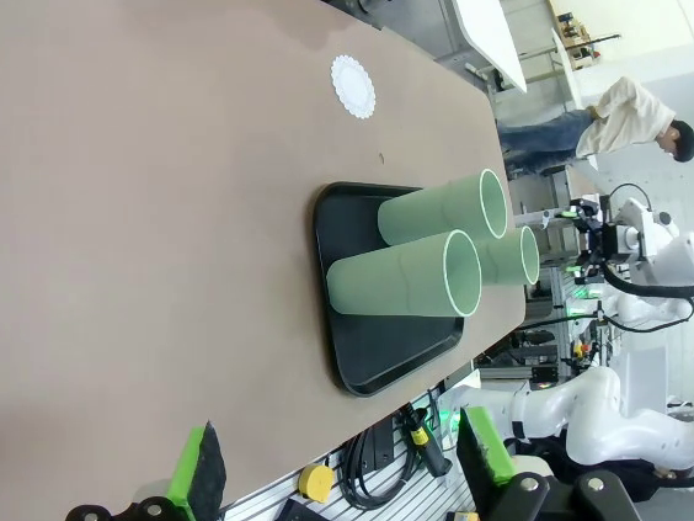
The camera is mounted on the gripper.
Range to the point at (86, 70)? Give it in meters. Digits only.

0.311

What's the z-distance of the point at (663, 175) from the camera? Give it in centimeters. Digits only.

407.4

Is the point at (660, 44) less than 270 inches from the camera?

Yes

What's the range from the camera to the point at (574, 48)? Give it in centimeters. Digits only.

351.0

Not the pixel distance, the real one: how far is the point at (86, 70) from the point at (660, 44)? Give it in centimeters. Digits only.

499.7

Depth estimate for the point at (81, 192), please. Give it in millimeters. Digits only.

306

